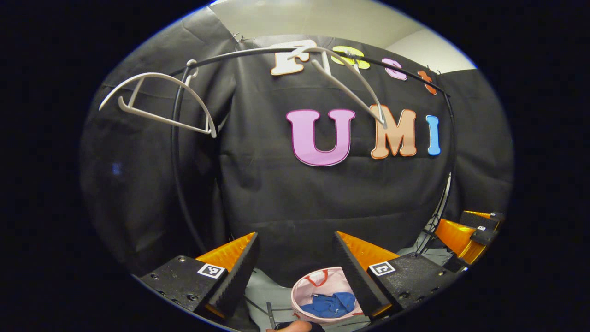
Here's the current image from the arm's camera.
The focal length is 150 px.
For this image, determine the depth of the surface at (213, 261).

approx. 7.4 centimeters

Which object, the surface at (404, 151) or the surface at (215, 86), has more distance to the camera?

the surface at (404, 151)

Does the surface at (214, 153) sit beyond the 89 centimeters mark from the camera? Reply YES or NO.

NO

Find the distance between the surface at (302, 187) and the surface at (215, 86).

approx. 64.6 centimeters

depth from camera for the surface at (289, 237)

approx. 63.8 centimeters

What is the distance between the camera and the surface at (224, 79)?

approx. 53.8 centimeters

